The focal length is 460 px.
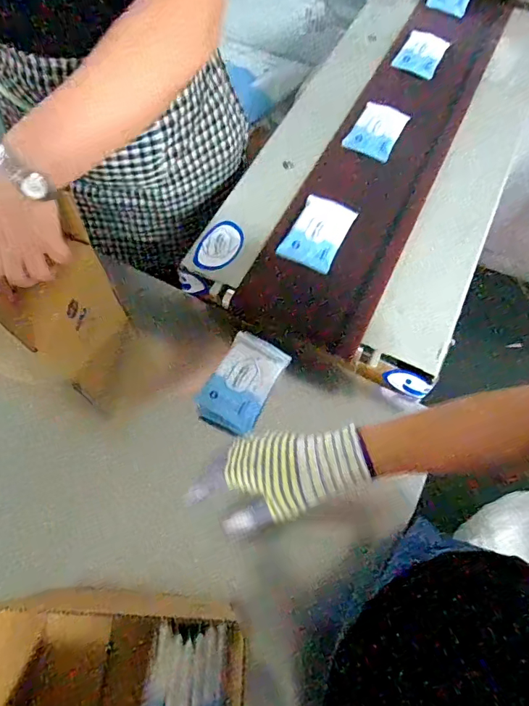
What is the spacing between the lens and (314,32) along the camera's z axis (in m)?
1.535

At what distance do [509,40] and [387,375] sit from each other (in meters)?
1.175

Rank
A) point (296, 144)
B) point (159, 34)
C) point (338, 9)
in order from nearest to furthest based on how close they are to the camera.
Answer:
point (159, 34) < point (296, 144) < point (338, 9)

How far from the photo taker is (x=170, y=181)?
0.791 m

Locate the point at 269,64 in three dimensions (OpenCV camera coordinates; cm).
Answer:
(1.9, -98.2, 155.6)

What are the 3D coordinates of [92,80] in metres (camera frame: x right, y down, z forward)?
(-0.167, -0.264, 0.442)

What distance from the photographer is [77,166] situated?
0.464 metres

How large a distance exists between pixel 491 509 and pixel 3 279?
0.890m

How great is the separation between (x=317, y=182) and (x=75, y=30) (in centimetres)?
43.7

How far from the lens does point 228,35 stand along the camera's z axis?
148.0cm

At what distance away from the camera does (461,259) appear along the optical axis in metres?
0.731

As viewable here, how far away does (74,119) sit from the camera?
44.9cm

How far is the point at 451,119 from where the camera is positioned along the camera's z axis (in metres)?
0.952

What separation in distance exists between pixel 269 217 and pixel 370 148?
269 mm

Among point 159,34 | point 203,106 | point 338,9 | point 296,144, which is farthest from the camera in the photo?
point 338,9

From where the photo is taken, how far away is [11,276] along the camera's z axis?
20.19 inches

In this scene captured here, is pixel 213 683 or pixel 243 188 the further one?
pixel 243 188

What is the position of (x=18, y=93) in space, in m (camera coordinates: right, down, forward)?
(-0.356, -0.375, 0.660)

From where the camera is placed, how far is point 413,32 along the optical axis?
111.0cm

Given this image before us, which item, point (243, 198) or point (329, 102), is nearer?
point (243, 198)

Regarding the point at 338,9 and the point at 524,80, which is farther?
the point at 338,9

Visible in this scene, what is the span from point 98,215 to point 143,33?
0.450 metres

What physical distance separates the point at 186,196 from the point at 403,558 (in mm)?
687
